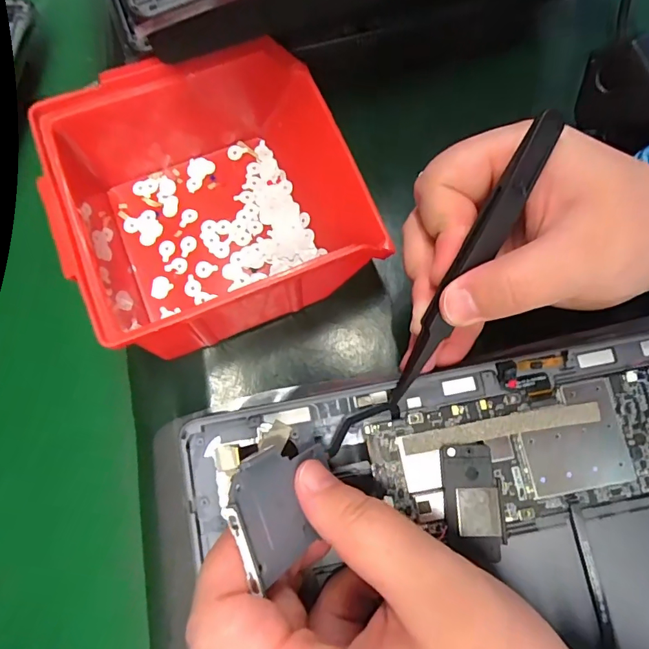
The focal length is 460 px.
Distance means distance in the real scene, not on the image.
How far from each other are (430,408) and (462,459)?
0.022m

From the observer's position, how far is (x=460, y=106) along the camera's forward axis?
11.08 inches

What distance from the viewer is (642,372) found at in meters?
0.179

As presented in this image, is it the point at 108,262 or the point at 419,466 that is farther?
the point at 108,262

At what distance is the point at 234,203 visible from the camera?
0.260m

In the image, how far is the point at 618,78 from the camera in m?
0.170

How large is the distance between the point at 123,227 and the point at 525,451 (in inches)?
9.09

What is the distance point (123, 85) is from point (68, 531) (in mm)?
248

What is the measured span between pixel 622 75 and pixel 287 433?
0.184 metres

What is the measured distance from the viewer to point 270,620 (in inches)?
4.42

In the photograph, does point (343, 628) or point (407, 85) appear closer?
point (343, 628)

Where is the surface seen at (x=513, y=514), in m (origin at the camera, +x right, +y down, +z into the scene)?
(0.070, 0.071, 0.170)

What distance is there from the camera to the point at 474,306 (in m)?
0.153

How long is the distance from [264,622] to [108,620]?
0.190 m

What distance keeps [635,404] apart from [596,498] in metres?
0.039

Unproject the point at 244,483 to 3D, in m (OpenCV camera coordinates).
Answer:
(-0.023, 0.045, 0.130)

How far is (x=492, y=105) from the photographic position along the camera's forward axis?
0.929ft

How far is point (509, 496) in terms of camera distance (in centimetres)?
17.2

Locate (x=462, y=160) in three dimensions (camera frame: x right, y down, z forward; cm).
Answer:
(4.8, -5.7, 15.9)

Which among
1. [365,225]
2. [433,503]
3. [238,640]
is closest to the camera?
[238,640]

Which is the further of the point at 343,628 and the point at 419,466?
the point at 419,466

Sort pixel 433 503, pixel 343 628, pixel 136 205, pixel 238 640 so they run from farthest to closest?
pixel 136 205 > pixel 433 503 > pixel 343 628 > pixel 238 640

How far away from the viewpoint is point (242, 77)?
10.04 inches
